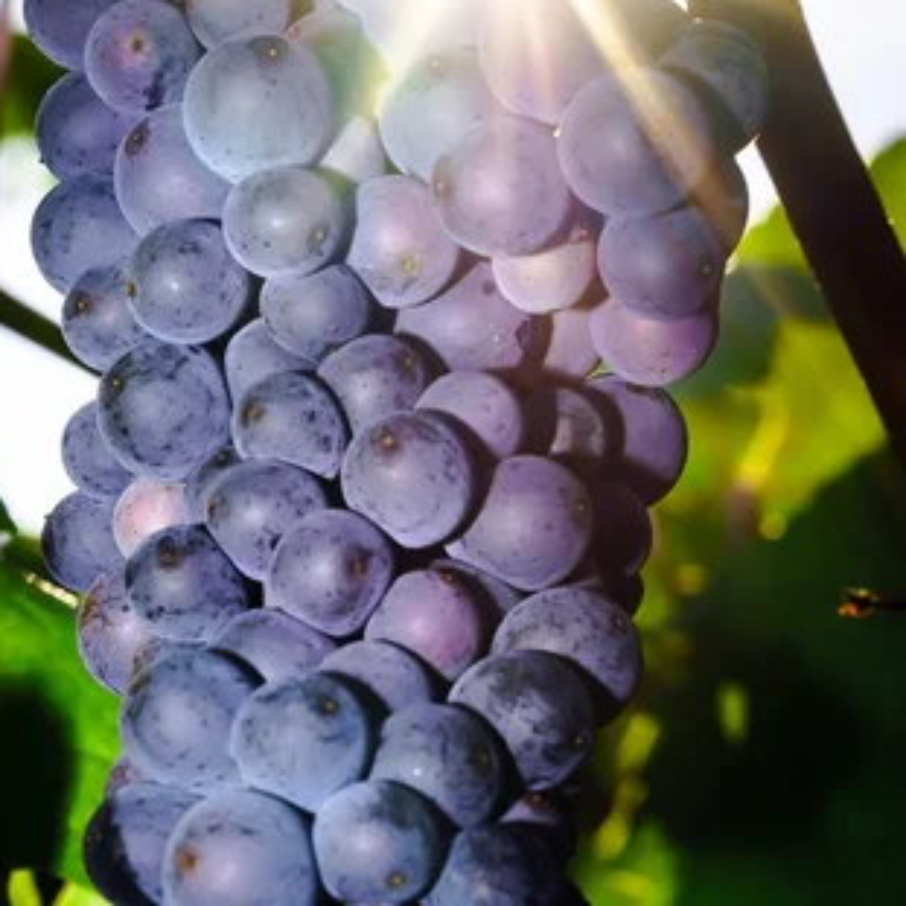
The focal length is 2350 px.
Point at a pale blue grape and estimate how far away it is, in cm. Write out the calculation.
Position in the image: (257, 106)
Edge pixels: (187, 126), (330, 88)
Apparent size = √((330 − 187)² + (126 − 88)²) = 148 px
True size ≈ 1.6 cm
Distance from the camera = focal length × true size ÷ apparent size = 2350 × 1.6 ÷ 148 = 25.4 cm
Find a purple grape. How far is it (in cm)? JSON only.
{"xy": [243, 869], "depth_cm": 23.3}
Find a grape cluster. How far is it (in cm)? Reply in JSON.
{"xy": [365, 493], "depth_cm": 24.4}
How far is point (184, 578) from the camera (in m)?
0.252
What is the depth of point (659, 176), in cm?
23.6
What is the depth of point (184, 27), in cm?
26.2
